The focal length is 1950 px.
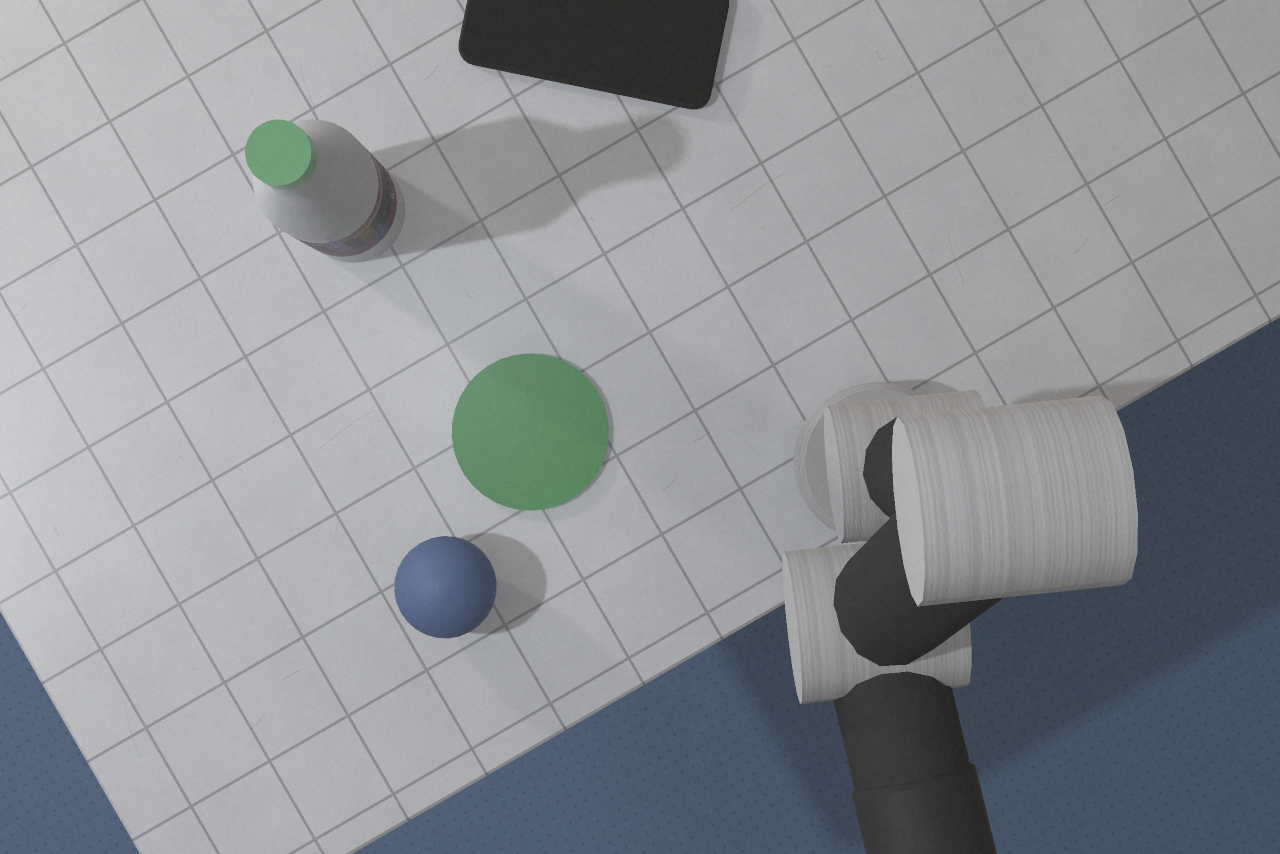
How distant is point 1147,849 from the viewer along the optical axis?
6.391ft

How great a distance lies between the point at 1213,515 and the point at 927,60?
973 mm

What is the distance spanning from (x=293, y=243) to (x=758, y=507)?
0.31 meters

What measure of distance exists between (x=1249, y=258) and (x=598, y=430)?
38.5cm

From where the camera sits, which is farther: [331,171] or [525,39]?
[525,39]

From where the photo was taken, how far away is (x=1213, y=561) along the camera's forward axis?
1.95 metres

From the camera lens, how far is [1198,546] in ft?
6.39

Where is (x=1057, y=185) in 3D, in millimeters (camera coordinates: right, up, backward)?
(239, 138, -1117)

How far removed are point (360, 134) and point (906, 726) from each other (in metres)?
0.49

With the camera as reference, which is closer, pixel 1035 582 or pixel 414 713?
pixel 1035 582

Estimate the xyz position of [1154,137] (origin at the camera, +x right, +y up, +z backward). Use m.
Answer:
(0.294, 0.165, -1.117)

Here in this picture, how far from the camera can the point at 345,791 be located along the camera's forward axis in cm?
111.6

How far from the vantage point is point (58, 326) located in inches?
43.95

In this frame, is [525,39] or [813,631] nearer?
[813,631]

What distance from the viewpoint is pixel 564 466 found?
1112 mm

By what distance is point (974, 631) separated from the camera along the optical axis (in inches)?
76.72

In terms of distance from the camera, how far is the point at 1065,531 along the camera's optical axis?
0.67 meters
